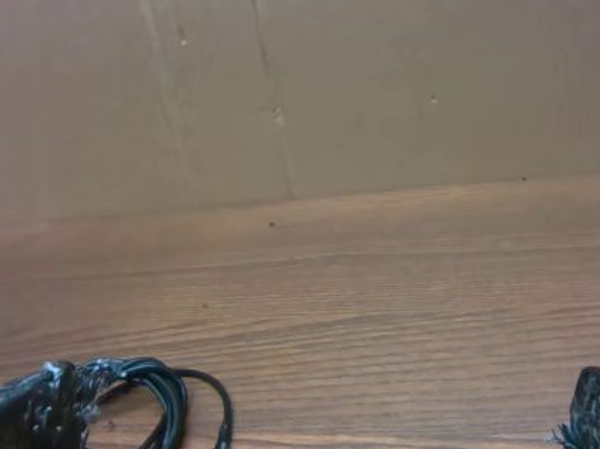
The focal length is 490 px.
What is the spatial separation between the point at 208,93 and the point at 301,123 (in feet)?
0.408

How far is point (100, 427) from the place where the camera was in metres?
0.361

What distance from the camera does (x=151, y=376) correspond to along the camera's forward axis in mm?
361

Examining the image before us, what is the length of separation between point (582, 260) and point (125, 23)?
57.4cm

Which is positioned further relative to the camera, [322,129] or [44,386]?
[322,129]

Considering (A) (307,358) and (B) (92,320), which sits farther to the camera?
(B) (92,320)

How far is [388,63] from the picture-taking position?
1.841ft

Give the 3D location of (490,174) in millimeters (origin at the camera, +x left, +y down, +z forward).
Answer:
(-239, -62, 592)

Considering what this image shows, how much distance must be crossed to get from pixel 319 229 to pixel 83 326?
26.2 centimetres

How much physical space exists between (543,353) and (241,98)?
1.482 feet

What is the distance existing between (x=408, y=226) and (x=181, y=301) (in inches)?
9.91

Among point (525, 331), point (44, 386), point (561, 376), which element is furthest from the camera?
point (525, 331)

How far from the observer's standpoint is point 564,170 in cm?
57.0

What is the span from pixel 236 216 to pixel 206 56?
0.205m

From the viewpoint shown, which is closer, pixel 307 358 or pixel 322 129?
pixel 307 358

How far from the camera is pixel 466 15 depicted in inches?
20.47

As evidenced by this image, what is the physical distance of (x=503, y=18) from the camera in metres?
0.513

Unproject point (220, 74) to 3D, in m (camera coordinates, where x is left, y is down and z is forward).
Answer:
(0.098, -0.187, 0.610)

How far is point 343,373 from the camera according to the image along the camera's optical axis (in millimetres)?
357

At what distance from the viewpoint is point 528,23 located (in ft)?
1.671

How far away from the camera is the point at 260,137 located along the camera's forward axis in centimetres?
63.6

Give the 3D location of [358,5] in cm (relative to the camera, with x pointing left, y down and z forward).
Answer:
(-6.7, -24.8, 54.0)

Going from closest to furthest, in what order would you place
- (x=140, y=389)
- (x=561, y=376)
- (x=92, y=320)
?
(x=561, y=376) → (x=140, y=389) → (x=92, y=320)
